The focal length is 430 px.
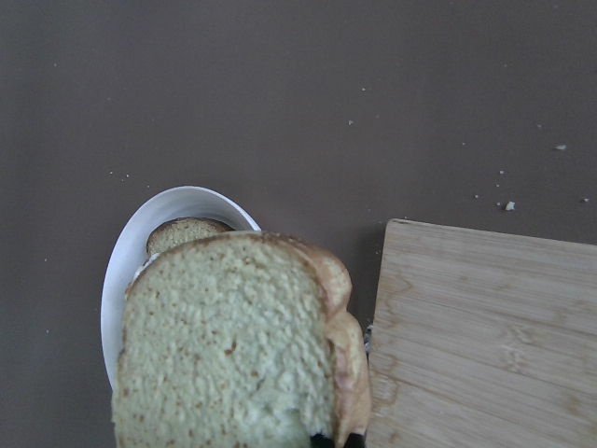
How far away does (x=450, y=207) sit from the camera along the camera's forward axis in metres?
0.242

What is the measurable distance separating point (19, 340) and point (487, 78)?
572 millimetres

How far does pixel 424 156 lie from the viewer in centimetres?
25.3

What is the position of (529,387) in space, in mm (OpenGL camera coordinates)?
(106, -76, -199)

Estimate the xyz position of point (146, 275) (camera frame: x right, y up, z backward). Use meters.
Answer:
(-0.067, -0.023, -0.188)

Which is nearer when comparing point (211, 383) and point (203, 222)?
point (211, 383)

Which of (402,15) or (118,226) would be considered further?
(118,226)

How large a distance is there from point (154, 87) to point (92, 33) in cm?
14.4

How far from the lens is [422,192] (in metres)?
0.252

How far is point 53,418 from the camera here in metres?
0.464

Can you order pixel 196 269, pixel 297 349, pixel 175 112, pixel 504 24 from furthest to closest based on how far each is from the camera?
pixel 175 112, pixel 504 24, pixel 196 269, pixel 297 349

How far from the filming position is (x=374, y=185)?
0.270m

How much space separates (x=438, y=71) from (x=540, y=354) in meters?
0.161

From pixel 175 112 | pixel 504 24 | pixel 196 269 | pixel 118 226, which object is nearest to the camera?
pixel 196 269

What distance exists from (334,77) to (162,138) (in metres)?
0.180

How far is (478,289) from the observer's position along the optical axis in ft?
0.704

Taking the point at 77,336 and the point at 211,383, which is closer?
the point at 211,383

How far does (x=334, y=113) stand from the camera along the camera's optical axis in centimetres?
29.0

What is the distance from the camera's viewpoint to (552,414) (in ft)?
0.633

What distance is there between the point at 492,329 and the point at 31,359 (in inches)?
20.18

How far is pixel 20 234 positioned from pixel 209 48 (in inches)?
14.37

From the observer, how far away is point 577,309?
7.50 inches

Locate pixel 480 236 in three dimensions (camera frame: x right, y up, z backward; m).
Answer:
(0.091, -0.007, -0.217)
